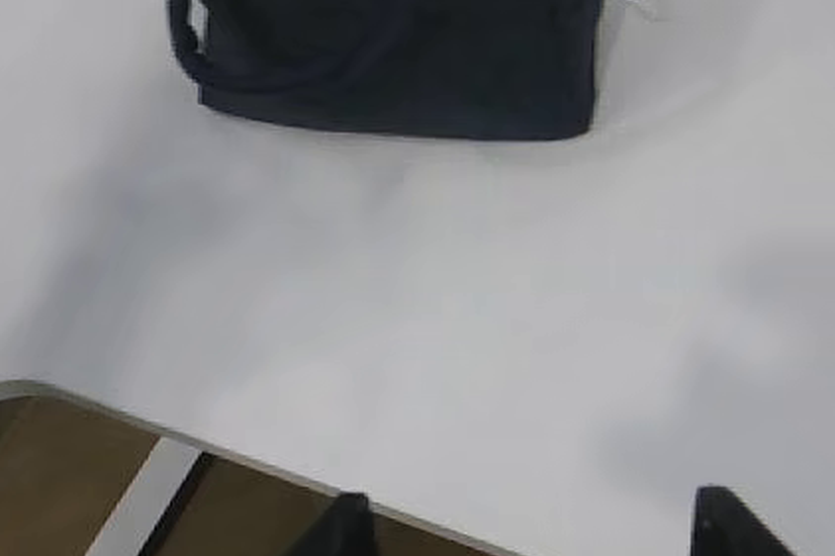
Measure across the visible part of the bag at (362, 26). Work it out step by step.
Physical size ≈ 20.8 cm
Edges: (171, 26), (596, 26)
Size in the image = 596 - 171 = 425 px
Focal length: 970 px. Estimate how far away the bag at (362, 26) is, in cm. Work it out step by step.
Depth = focal length × physical size / size in the image = 970 × 20.8 / 425 = 47.5 cm
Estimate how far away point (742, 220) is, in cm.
51.3
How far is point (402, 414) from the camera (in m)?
0.468
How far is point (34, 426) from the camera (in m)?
1.407
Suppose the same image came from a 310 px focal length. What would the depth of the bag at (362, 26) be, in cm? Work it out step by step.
Depth = focal length × physical size / size in the image = 310 × 20.8 / 425 = 15.2 cm
